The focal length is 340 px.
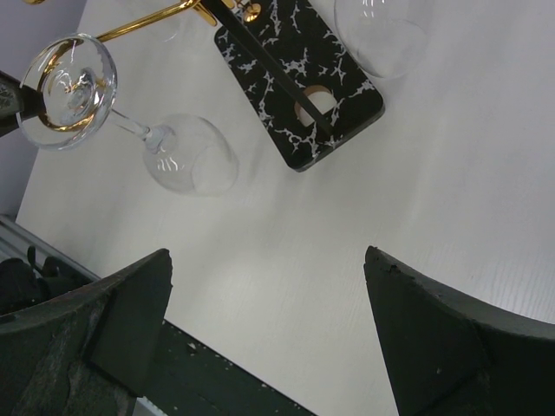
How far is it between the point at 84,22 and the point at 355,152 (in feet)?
2.076

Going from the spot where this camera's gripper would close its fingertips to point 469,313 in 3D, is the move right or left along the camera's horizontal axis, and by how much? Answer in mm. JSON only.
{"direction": "right", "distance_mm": 49}

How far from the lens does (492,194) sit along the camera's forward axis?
351 millimetres

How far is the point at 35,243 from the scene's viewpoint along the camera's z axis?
2.128 feet

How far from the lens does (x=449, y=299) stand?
9.0 centimetres

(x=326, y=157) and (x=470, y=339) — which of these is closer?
(x=470, y=339)

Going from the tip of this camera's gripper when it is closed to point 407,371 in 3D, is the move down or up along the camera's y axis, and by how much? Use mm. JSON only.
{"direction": "down", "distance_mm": 29}

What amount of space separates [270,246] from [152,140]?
22.8 centimetres

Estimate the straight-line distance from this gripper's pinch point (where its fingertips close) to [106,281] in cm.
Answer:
6.7

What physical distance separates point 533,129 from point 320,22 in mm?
279

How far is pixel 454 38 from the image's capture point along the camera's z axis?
0.384m

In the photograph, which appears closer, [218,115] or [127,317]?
[127,317]

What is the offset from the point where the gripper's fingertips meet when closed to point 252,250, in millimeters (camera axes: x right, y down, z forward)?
(-30, 34, 310)

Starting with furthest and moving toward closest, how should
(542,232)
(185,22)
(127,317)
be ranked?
1. (185,22)
2. (542,232)
3. (127,317)

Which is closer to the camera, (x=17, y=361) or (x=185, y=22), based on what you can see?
(x=17, y=361)

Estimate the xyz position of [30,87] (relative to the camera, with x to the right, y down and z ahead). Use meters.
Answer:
(-0.150, -0.075, 0.205)

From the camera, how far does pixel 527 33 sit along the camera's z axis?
1.164 feet

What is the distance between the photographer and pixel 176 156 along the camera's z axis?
0.283 m

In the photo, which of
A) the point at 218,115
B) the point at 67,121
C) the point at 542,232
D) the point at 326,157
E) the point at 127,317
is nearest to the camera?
the point at 127,317

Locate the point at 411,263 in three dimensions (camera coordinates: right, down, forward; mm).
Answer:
(149, 58, 375)

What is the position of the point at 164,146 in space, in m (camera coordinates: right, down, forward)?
(-0.092, -0.052, 0.274)

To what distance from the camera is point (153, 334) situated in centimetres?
12.4

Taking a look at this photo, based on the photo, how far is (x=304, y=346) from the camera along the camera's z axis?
41.4cm

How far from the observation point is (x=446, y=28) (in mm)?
389

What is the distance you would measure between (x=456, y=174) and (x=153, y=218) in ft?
1.413

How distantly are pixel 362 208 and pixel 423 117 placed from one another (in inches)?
4.94

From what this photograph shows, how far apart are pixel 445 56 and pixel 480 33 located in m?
0.041
